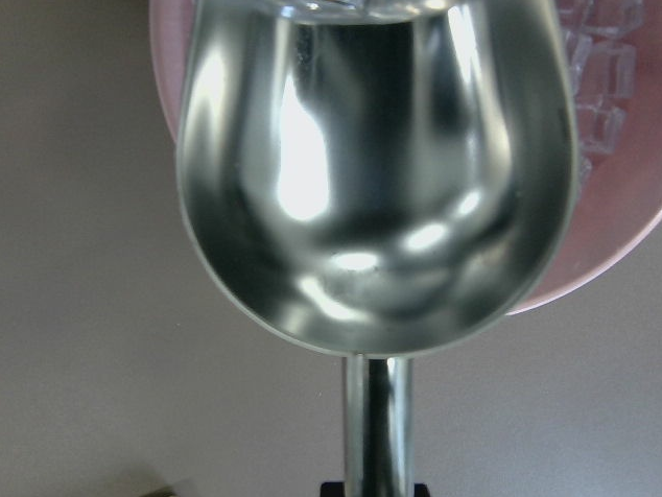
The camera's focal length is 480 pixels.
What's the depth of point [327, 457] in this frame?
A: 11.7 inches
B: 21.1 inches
A
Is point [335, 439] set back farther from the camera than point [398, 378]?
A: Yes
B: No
A
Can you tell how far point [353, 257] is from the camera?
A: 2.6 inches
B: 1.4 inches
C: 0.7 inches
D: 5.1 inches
D
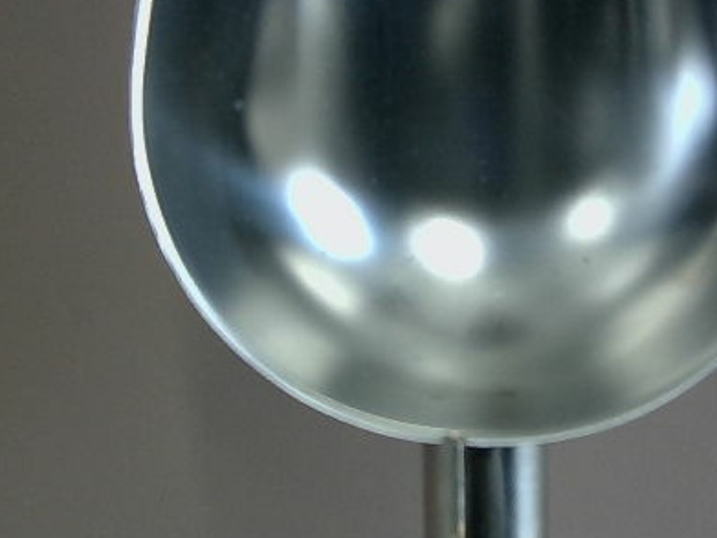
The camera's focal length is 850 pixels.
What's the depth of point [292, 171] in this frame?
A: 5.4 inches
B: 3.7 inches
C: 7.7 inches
A
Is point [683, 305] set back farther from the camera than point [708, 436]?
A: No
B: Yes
A
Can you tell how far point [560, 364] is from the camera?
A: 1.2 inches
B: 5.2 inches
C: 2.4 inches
B
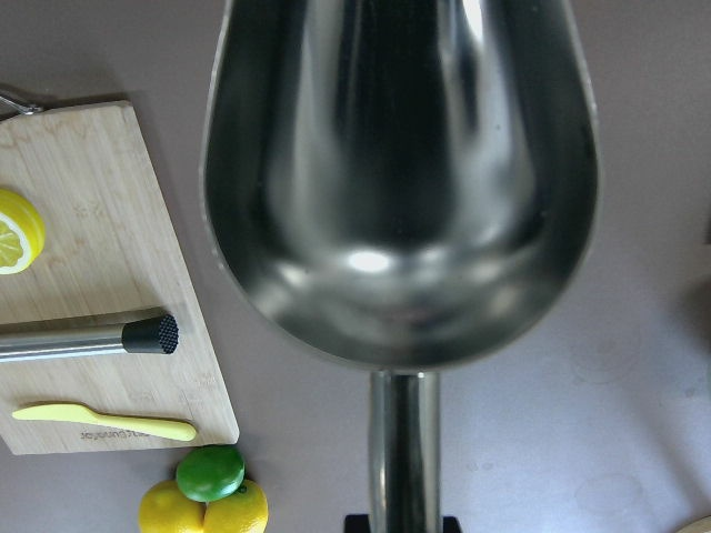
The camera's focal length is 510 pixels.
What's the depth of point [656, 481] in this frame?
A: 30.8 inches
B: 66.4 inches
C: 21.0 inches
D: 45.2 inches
C
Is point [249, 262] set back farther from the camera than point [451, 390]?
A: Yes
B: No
B
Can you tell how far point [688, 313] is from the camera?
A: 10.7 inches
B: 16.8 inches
B
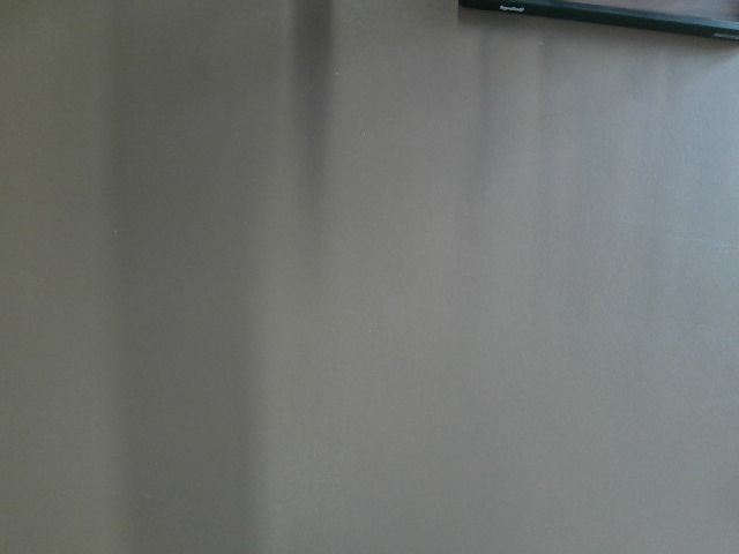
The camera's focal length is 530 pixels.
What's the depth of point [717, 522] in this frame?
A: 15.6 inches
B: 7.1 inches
A
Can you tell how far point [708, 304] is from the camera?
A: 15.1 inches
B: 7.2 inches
A
